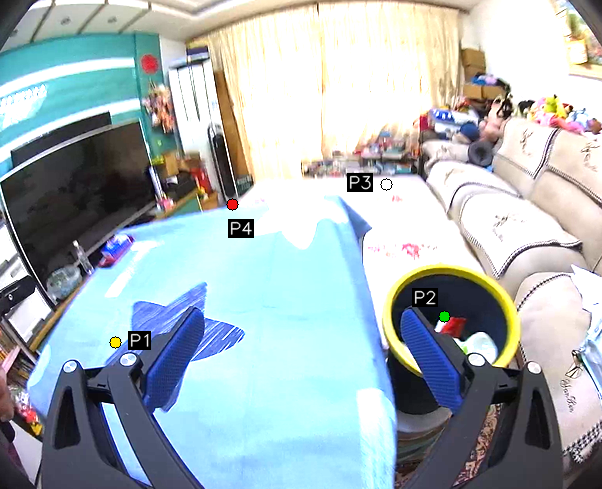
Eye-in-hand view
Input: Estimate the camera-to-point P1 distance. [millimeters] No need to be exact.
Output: Roughly 269 mm from the viewpoint.
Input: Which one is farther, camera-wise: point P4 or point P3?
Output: Looks like point P4.
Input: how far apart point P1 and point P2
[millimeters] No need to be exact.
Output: They're about 597 mm apart.
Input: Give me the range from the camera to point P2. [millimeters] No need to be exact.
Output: About 406 mm.
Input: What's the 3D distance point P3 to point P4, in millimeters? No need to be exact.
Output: Best guess: 1649 mm.
